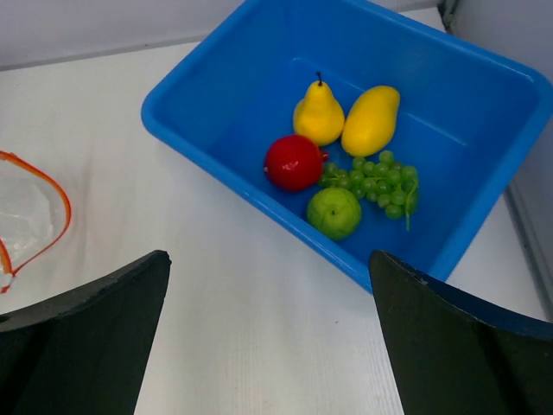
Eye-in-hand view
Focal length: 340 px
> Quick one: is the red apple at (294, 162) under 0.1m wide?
Yes
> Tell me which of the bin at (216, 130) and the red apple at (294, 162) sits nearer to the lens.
The red apple
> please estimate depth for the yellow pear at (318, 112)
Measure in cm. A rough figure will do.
45cm
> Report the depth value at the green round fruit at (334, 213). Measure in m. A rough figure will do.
0.39m
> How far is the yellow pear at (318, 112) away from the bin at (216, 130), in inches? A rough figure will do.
6in
